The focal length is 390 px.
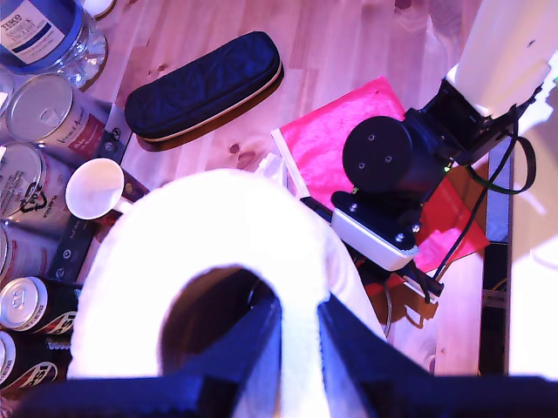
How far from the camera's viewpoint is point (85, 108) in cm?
51.9

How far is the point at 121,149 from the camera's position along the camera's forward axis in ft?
1.93

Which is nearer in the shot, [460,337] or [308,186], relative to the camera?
[460,337]

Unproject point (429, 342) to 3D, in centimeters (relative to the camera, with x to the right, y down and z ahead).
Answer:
(15.6, 13.9, 42.7)

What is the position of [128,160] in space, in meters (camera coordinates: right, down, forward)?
(-0.235, -0.080, 0.595)

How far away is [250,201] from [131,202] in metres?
0.42

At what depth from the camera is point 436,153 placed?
1.050 ft

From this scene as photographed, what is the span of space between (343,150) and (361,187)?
0.04 meters

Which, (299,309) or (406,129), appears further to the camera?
(406,129)

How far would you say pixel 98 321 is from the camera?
0.376 feet

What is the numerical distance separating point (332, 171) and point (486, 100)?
235 mm

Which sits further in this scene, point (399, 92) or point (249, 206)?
point (399, 92)

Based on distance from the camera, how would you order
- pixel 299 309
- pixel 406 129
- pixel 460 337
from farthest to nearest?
pixel 460 337, pixel 406 129, pixel 299 309

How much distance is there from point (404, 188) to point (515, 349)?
233 millimetres

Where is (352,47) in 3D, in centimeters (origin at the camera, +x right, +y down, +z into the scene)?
(9.6, -23.7, 56.3)

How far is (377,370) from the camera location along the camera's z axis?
0.08m

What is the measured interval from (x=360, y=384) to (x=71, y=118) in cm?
53.0

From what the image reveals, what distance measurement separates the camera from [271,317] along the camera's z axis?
108 millimetres

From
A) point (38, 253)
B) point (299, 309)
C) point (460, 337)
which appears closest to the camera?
point (299, 309)

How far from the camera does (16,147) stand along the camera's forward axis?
1.612 ft

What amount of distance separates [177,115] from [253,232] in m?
0.47

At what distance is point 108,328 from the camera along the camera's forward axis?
0.11 meters

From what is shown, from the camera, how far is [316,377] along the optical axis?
10.6 centimetres
